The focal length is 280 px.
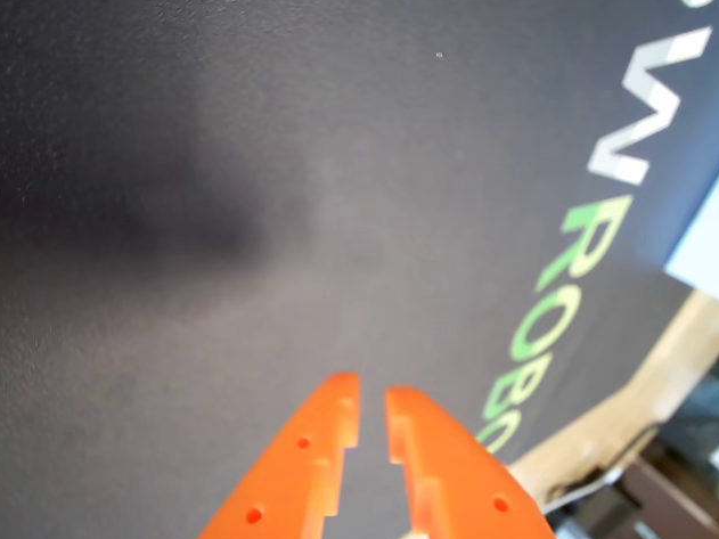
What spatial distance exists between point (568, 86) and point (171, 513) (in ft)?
1.194

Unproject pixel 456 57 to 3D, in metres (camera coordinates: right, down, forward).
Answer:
(0.046, -0.102, 0.136)

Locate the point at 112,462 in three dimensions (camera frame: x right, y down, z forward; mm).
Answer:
(-124, 97, 134)

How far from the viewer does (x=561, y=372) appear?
387 mm

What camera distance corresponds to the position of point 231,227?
0.118m

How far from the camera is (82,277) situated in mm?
99

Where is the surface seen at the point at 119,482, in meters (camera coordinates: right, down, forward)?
(-0.127, 0.112, 0.141)

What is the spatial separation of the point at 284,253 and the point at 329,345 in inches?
2.73

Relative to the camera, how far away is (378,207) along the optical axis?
0.149m

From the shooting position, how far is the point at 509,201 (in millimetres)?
198

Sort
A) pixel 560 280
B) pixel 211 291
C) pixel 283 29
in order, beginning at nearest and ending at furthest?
pixel 283 29, pixel 211 291, pixel 560 280

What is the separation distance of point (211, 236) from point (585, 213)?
0.969 feet

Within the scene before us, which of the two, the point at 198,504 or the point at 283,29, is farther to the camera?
the point at 198,504

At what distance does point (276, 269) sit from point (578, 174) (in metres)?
0.241

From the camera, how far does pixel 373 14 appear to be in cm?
11.2

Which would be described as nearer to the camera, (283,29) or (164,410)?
(283,29)

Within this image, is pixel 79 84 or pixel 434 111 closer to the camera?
pixel 79 84

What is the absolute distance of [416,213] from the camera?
0.536 ft

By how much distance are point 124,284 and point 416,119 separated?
14.8 cm

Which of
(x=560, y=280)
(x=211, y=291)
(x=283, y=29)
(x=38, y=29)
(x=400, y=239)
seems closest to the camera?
(x=38, y=29)

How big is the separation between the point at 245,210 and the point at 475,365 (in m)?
0.250

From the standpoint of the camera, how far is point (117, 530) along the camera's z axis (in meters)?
0.153

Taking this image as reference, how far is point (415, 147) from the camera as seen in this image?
0.477 feet
